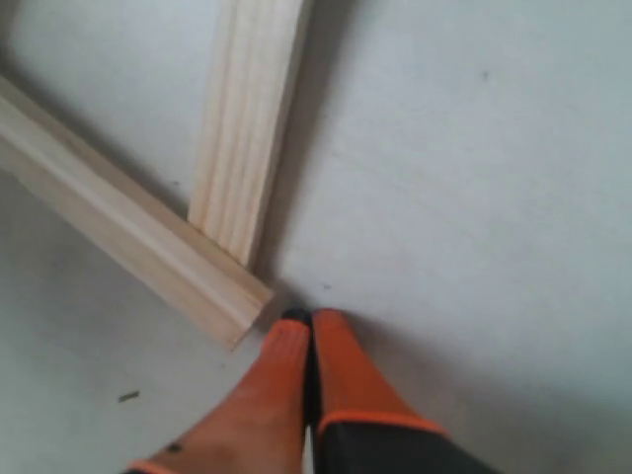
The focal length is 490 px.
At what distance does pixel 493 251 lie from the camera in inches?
4.20

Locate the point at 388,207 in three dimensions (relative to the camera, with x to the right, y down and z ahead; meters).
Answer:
(0.017, -0.002, 0.111)

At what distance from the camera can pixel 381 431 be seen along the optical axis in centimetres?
6.9

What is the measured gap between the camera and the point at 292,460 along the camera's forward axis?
61 millimetres

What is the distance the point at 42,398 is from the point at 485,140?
16.0 cm

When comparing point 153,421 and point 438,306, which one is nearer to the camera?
point 438,306

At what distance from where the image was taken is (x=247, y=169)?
11.1 centimetres

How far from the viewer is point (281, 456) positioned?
62 millimetres

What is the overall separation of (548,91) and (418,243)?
0.134ft

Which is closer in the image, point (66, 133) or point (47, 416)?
point (66, 133)

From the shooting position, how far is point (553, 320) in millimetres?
106

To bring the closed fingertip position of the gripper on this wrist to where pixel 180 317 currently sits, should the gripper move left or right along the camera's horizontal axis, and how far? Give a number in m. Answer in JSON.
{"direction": "left", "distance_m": 0.037}

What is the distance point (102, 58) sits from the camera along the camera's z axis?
126 mm

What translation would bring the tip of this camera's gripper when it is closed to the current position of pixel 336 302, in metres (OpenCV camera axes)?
(0.006, -0.010, 0.001)

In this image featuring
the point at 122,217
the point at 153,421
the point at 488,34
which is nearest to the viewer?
the point at 488,34

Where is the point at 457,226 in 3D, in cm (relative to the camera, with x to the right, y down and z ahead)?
(3.2, 0.2, 10.8)

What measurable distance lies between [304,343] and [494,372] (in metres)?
0.047

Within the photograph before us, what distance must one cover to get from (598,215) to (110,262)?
124 millimetres

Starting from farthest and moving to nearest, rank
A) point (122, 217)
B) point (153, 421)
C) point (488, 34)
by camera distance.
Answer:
1. point (153, 421)
2. point (122, 217)
3. point (488, 34)

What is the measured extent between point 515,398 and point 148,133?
0.362 feet

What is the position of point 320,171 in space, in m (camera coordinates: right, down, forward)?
(0.001, -0.011, 0.114)

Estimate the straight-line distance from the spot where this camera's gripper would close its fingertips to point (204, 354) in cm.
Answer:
3.5

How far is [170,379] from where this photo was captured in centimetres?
14.3

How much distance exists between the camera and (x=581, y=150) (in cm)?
9.7

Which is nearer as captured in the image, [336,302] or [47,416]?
[336,302]

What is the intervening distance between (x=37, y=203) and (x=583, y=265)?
5.69 inches

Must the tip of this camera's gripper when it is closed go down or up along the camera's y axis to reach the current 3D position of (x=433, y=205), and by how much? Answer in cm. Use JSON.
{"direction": "up", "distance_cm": 3.4}
